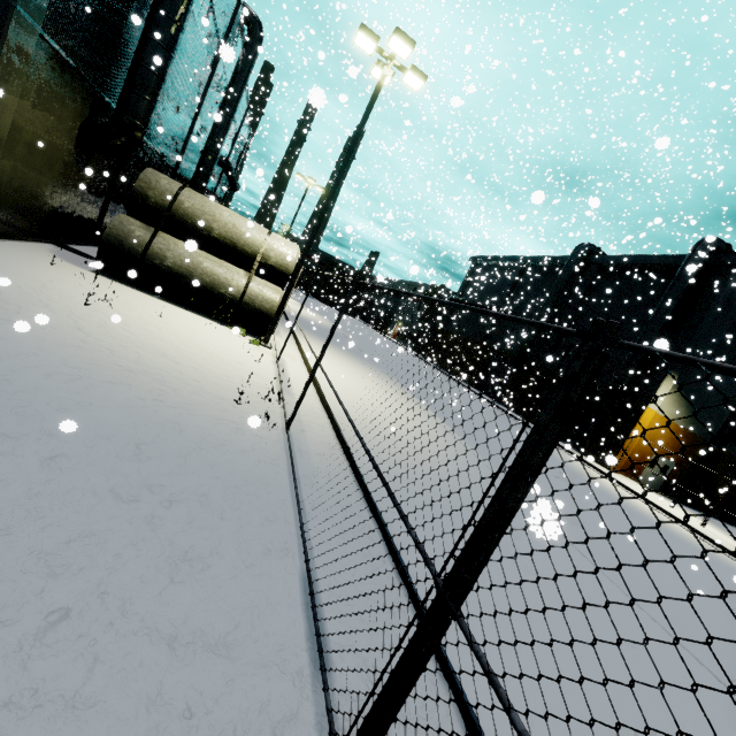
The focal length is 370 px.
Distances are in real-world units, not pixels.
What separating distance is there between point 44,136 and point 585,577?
16.9 meters

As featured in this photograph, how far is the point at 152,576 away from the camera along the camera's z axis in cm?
292

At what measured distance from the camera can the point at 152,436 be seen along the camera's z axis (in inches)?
185

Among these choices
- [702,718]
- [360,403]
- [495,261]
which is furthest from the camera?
[495,261]

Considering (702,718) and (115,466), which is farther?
(702,718)

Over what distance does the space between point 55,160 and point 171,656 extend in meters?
14.6

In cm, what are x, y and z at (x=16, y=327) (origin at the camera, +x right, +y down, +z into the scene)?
(-475, -55, 497)

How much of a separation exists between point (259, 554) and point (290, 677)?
46.2 inches

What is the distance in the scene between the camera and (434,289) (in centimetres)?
5878

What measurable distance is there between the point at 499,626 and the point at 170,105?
23.6 m

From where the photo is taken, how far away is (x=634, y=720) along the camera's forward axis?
12.2 feet

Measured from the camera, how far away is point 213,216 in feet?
41.8

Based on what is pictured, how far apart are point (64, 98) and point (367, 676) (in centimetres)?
1533

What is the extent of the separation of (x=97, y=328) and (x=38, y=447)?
14.6 feet

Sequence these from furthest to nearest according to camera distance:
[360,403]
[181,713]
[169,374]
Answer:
[360,403]
[169,374]
[181,713]

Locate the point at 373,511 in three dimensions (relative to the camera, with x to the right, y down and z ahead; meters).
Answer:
(0.08, 2.11, 5.42)

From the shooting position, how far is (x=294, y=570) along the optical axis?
12.0 ft

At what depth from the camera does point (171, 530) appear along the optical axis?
3432 mm

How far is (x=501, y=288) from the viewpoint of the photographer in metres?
44.2

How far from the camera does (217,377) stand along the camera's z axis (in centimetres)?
775

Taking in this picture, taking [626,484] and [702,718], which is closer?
[702,718]

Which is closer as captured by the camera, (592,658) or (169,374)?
(592,658)

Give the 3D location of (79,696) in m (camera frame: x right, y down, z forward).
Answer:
(-1.61, 1.84, 2.06)
